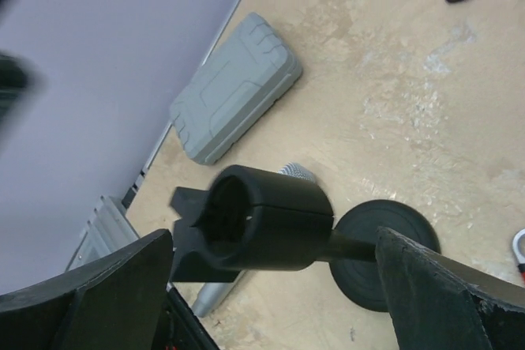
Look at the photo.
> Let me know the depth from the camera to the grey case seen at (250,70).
around 43.9 cm
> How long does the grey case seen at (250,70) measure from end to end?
around 19.4 cm
